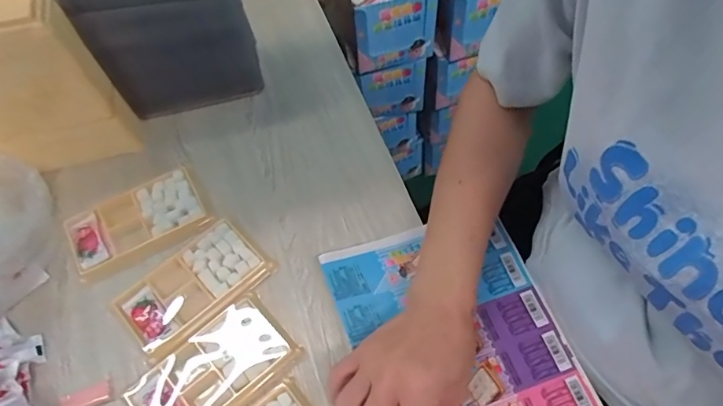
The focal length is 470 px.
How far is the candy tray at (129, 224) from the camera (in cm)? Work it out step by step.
Edges: (73, 255), (200, 194)
Actual size ~ 13.6 cm
Size in the image = sqrt((200 - 73)**2 + (255 - 194)**2) = 141 px
Depth = focal length * actual size / size in the image = 470 * 13.6 / 141 = 45.3 cm
